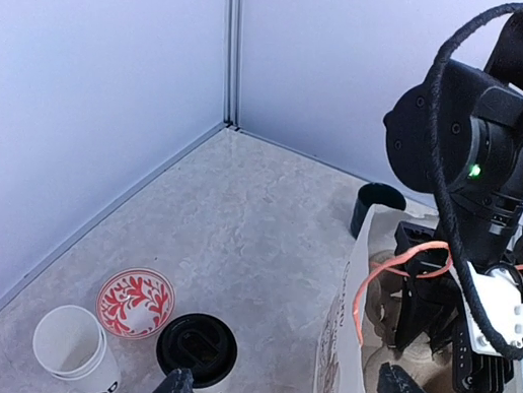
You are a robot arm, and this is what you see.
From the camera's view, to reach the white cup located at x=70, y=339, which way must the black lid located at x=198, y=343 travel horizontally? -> Left
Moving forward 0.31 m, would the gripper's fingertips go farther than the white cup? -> Yes
